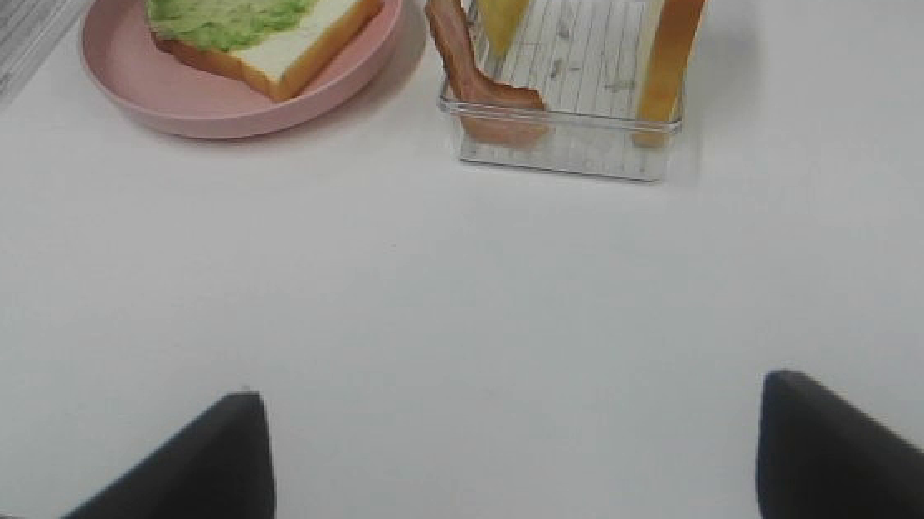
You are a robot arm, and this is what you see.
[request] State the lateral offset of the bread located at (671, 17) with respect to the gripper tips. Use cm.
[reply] Right: 9.1 cm.
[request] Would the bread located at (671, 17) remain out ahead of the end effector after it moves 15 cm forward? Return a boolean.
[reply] True
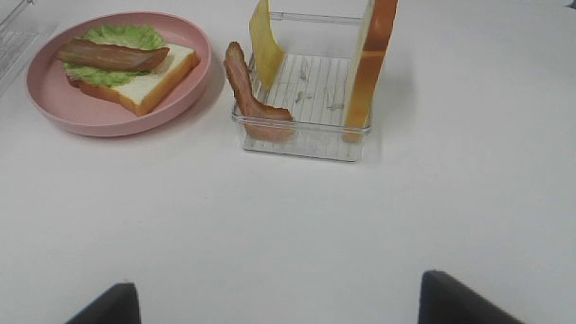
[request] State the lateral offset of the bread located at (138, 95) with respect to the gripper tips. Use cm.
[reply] Left: 13.4 cm.
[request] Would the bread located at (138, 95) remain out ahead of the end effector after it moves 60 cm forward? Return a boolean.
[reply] False
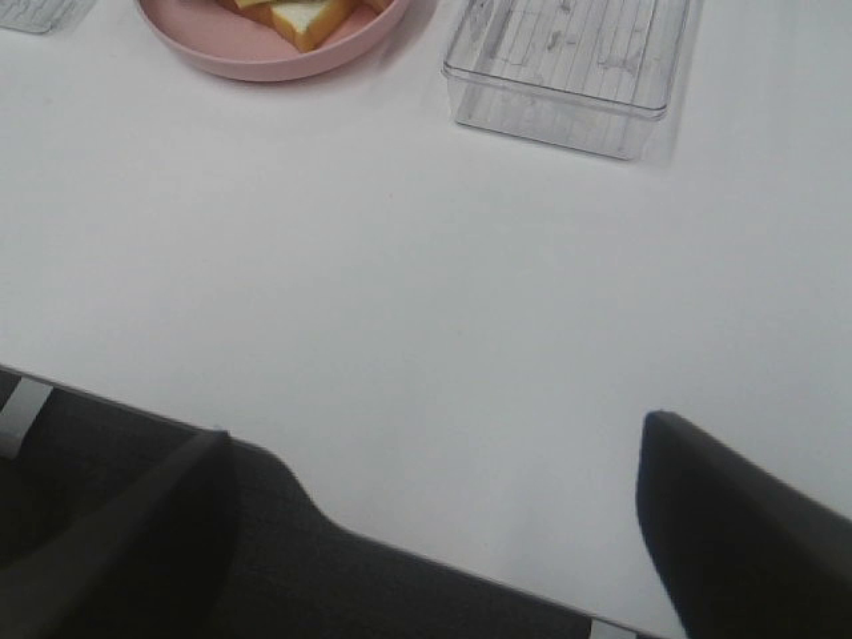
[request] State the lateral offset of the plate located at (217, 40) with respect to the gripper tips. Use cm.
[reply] Left: 13.8 cm.
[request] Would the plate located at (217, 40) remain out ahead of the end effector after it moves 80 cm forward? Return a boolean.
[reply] False
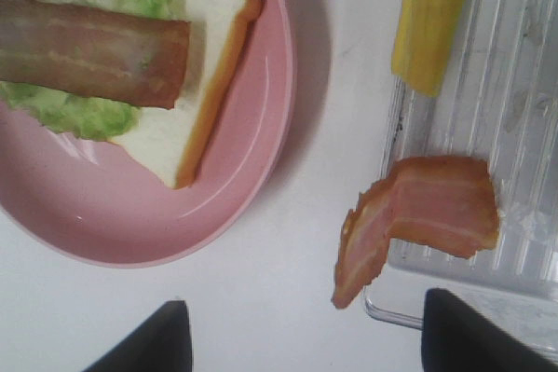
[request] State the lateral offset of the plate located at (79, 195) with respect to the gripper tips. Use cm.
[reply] Left: 12.7 cm.
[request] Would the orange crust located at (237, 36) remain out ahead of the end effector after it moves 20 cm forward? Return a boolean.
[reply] False
